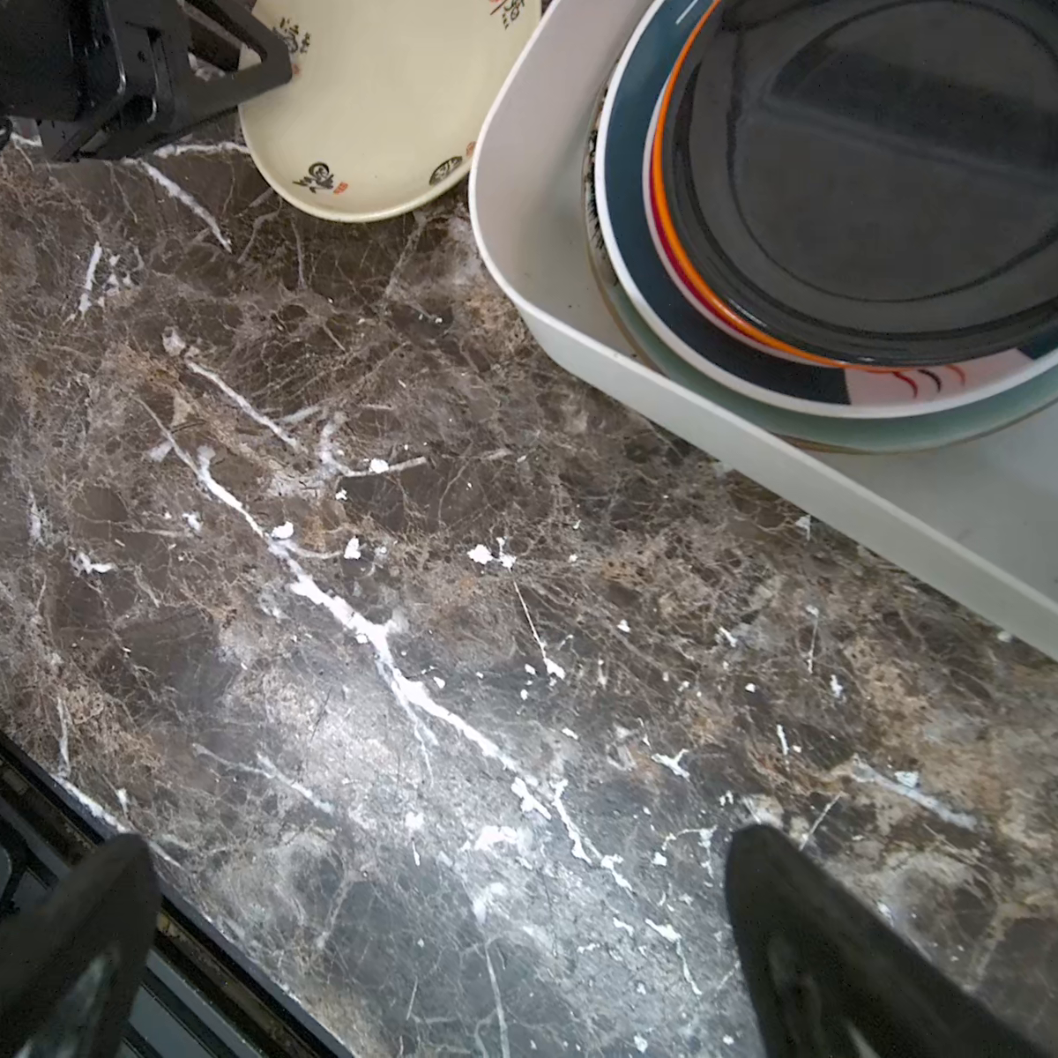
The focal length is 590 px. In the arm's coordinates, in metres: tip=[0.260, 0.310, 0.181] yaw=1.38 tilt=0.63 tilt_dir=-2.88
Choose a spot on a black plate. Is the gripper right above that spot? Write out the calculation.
Black plate: at (926, 157)
Spot straight below the gripper: (559, 685)
Error right in the picture: about 0.129 m
Error up in the picture: about 0.173 m
Picture right, in the arm's axes = (cos(yaw), sin(yaw)) = (cos(1.38), sin(1.38)) = (0.190, 0.982)
Picture up, in the arm's axes = (-sin(yaw), cos(yaw)) = (-0.982, 0.190)
Move = error right * picture right + error up * picture up = 0.129 * (0.190, 0.982) + 0.173 * (-0.982, 0.190) = (-0.145, 0.160) m
Target = tip + move = (0.260, 0.310) + (-0.145, 0.160) = (0.115, 0.470) m
Distance to move = sqrt((-0.145)^2 + 0.160^2) = 0.216 m
Lined up (within 0.02 m)? 0.216 >= 0.02, so no
